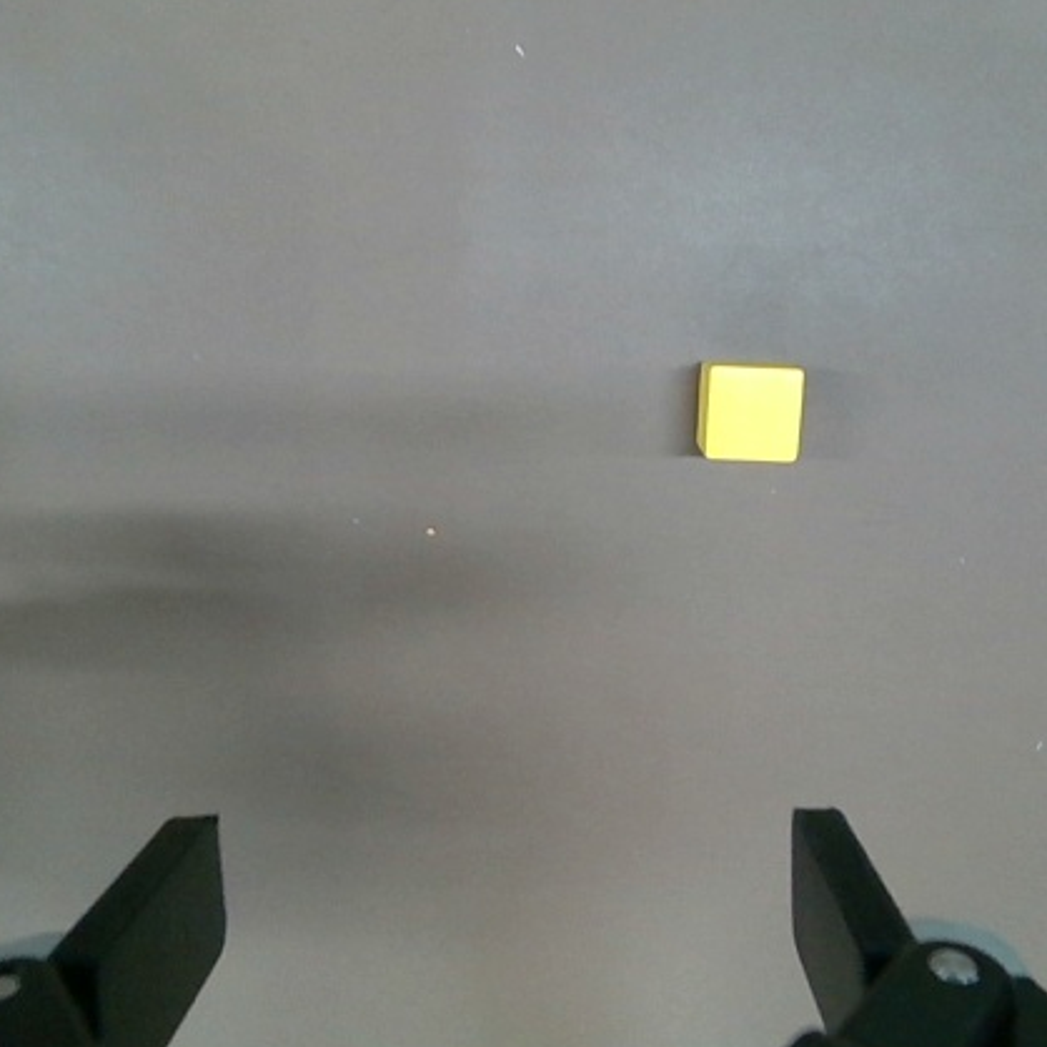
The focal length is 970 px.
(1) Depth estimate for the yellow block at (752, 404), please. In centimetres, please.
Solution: 51.1 centimetres
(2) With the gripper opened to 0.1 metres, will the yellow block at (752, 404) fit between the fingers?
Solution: yep
